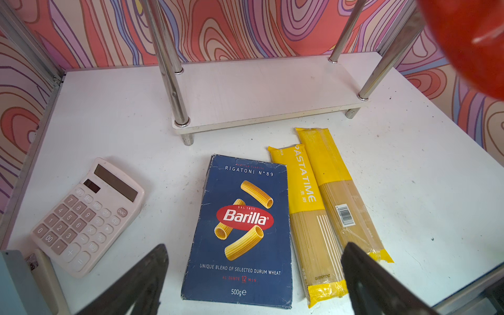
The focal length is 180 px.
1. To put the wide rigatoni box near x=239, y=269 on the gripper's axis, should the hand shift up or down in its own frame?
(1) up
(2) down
2
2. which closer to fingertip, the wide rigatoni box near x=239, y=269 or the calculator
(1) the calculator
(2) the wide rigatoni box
2
